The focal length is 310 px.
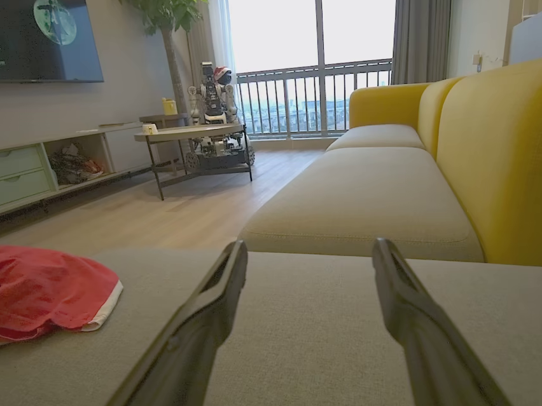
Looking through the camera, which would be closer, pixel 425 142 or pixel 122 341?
pixel 122 341

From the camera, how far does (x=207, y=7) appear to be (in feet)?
10.972

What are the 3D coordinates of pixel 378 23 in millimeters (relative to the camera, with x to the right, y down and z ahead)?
(1023, -1723, 2861)

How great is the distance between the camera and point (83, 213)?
2101mm

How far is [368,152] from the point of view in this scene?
52.06 inches

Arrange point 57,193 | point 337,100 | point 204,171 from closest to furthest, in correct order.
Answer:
point 57,193
point 204,171
point 337,100

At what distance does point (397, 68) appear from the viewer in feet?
9.084

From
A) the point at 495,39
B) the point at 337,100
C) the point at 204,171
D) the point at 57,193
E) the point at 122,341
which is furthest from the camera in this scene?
the point at 337,100

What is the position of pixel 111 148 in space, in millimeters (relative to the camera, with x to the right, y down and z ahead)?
(-1137, -391, 2368)

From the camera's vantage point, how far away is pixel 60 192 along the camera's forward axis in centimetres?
208.8

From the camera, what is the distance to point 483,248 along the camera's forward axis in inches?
23.56

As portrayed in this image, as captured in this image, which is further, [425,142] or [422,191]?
[425,142]

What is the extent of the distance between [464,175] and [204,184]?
1931mm

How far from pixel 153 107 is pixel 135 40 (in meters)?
0.584

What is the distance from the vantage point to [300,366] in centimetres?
30.5

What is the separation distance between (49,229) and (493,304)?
216.8cm

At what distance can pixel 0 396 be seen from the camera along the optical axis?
13.09 inches

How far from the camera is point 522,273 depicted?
39.9 centimetres

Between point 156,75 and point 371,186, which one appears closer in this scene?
point 371,186

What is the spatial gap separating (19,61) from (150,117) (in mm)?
943

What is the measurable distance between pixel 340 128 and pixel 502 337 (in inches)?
126.40

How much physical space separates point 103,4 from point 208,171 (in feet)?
5.217

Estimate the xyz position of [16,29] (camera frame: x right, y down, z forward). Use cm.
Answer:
(-155.2, -106.1, 198.7)
